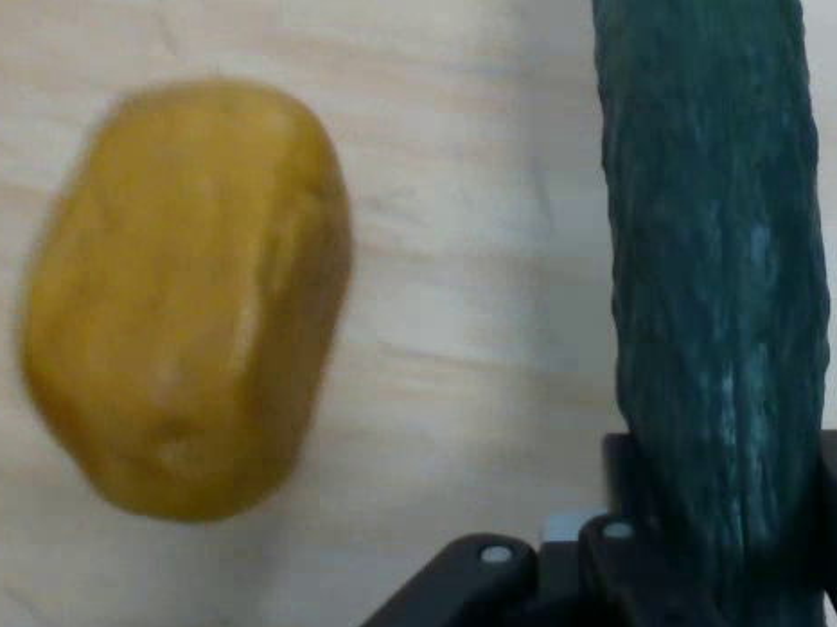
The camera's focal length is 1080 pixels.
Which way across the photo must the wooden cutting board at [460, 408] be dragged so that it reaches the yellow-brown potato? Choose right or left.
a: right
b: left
b
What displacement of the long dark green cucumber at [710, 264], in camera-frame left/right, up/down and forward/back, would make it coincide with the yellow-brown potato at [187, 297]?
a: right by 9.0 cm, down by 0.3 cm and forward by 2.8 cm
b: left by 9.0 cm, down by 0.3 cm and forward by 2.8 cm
b
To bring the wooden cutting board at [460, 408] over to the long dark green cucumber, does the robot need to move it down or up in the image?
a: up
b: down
a
